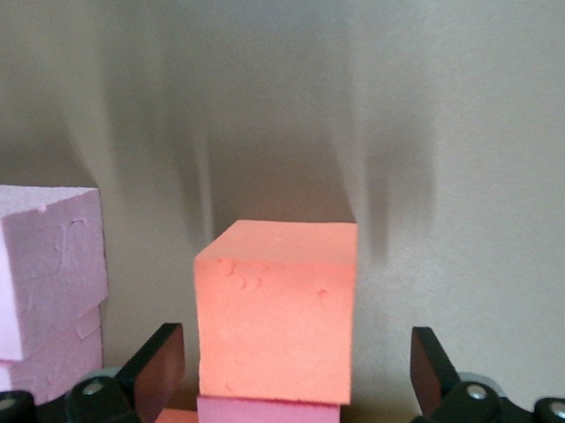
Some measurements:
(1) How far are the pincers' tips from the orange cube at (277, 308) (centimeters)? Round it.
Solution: 3 centimeters.
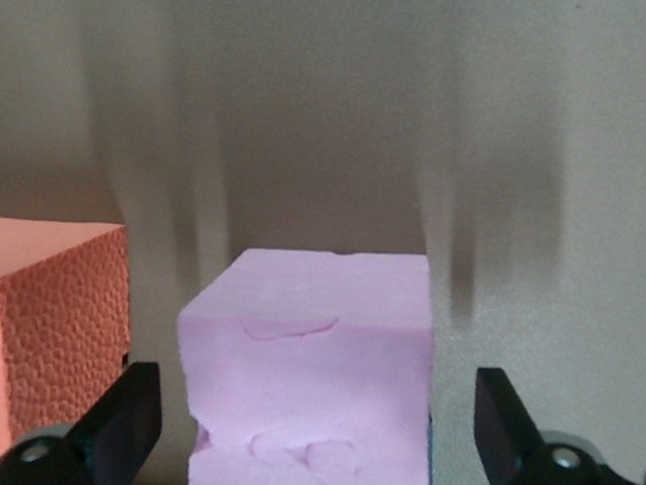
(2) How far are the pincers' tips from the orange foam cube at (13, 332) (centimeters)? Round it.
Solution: 9 centimeters.
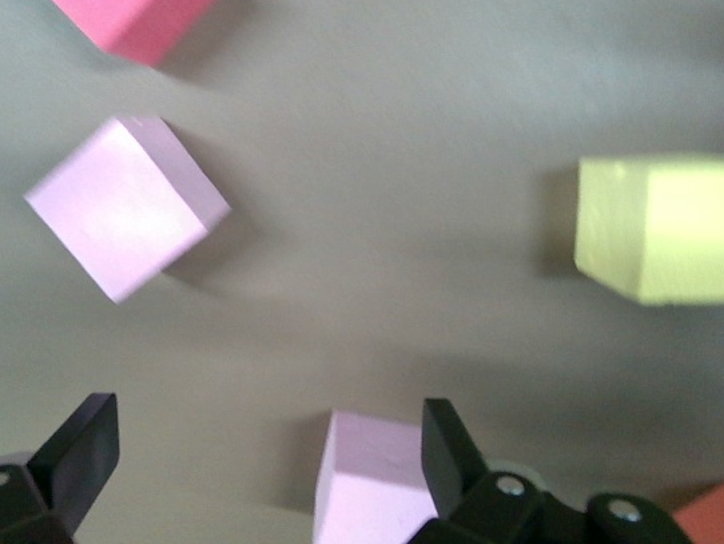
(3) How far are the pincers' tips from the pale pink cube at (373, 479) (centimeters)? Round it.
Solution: 12 centimeters.
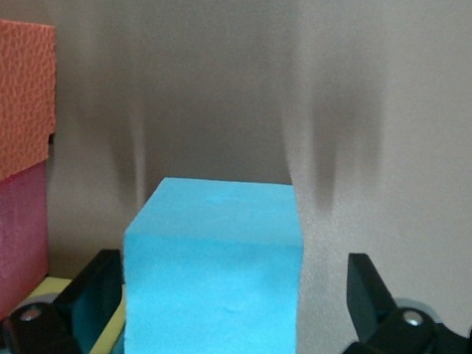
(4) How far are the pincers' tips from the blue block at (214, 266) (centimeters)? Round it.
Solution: 4 centimeters.
